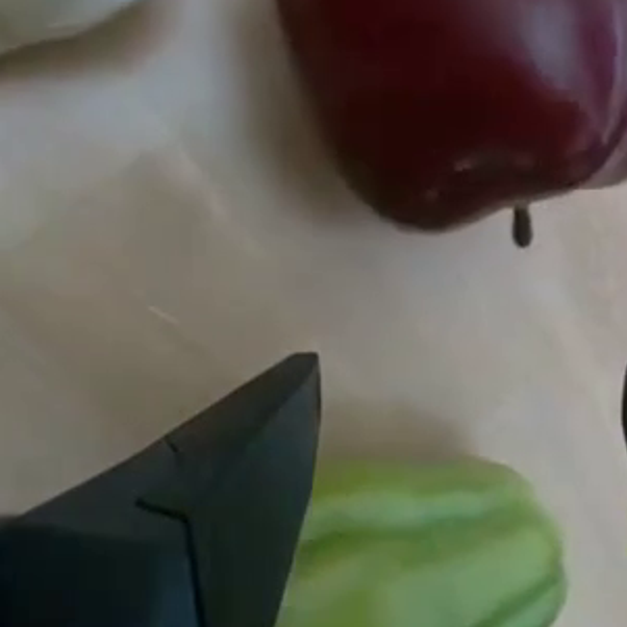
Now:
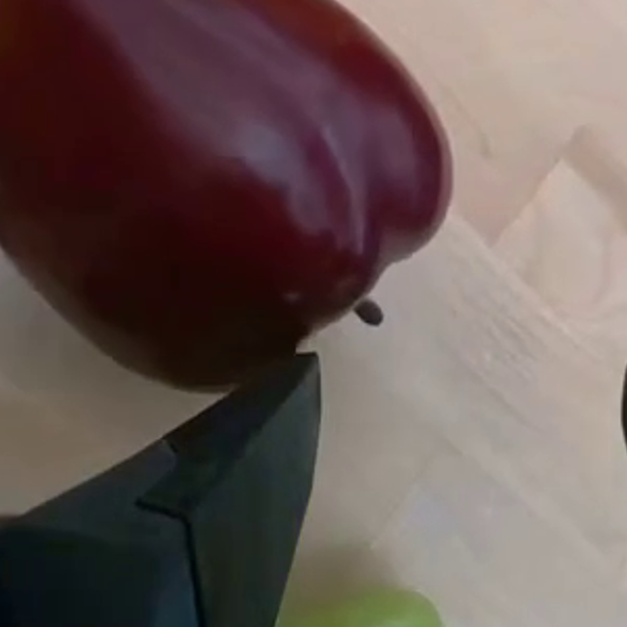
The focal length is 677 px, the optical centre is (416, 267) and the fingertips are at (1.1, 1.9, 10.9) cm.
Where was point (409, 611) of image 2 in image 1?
[499, 485]
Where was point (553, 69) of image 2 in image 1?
out of view
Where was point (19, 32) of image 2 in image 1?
out of view
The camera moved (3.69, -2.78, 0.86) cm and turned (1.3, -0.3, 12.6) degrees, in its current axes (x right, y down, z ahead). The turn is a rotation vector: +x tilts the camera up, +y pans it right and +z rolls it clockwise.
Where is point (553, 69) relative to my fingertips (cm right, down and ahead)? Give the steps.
Same point in image 1: out of view, so can't triangulate
Depth ≈ 19.1 cm
Right of the camera = (x − centre x) × depth / focal length = (553 − 416) × 19.1 / 677 = 3.9 cm
Down from the camera = (y − centre y) × depth / focal length = (69 − 267) × 19.1 / 677 = -5.6 cm
Offset = (right, down, depth) − fingertips = (3.9, -5.6, 19.1) − (1.1, 1.9, 10.9) = (2.8, -7.5, 8.2) cm
Between the fingers? no
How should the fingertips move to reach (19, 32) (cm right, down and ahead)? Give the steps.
Same point in image 1: out of view, so can't triangulate
Depth ≈ 8.9 cm
Right of the camera = (x − centre x) × depth / focal length = (19 − 416) × 8.9 / 677 = -5.2 cm
Down from the camera = (y − centre y) × depth / focal length = (32 − 267) × 8.9 / 677 = -3.1 cm
Offset = (right, down, depth) − fingertips = (-5.2, -3.1, 8.9) − (1.1, 1.9, 10.9) = (-6.3, -5.0, -2.0) cm
Between the fingers? no
